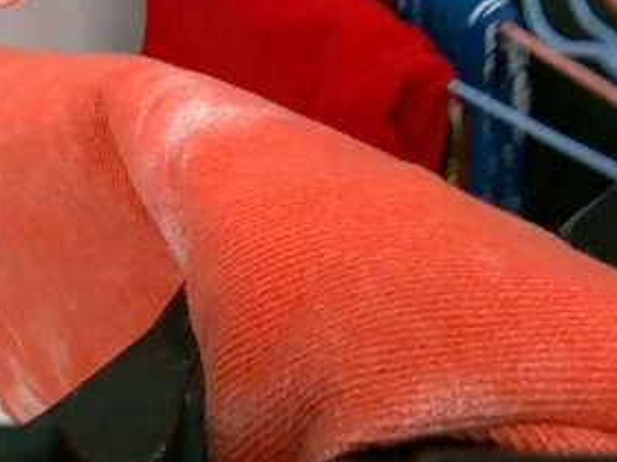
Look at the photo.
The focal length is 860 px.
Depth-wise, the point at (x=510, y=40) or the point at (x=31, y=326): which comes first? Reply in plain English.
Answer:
The point at (x=31, y=326) is in front.
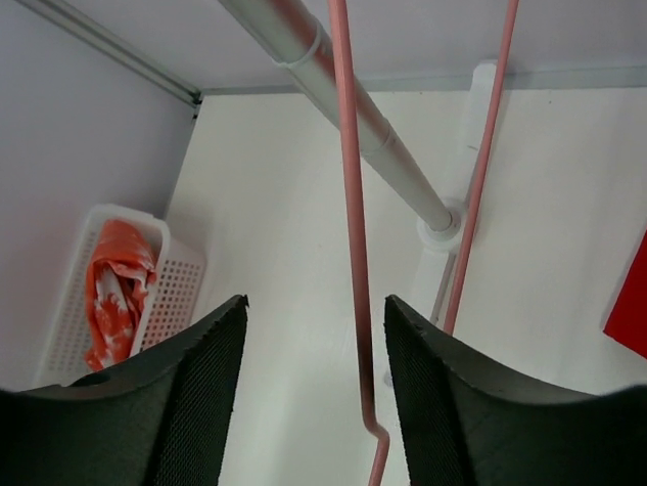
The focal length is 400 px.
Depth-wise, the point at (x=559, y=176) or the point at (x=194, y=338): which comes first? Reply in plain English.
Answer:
The point at (x=194, y=338) is in front.
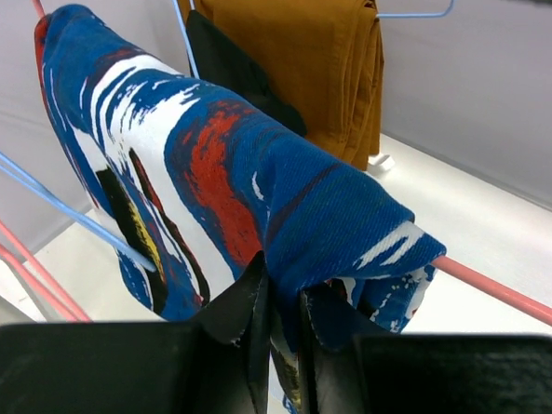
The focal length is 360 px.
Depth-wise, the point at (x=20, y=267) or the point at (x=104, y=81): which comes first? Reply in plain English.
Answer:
The point at (x=104, y=81) is in front.
